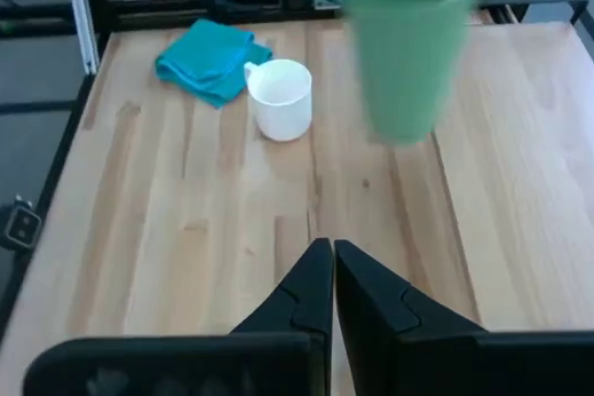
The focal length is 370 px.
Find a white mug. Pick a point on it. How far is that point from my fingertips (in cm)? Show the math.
Where the fingertips would meet: at (340, 254), depth ≈ 10.9 cm
White mug: at (277, 78), depth ≈ 52.5 cm
Forward = object depth - fingertip depth = 52.5 - 10.9 = 41.6 cm
Right of the fingertips ≈ -4.8 cm
Down from the fingertips ≈ -17.8 cm
Total distance = sqrt(forward^2 + right^2 + down^2) = sqrt(41.6^2 + (-4.8)^2 + (-17.8)^2) = 45.5 cm
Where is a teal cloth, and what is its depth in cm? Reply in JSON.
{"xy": [200, 62], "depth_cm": 63.1}
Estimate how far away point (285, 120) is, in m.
0.514
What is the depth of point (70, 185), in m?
0.538
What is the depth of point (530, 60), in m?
0.423
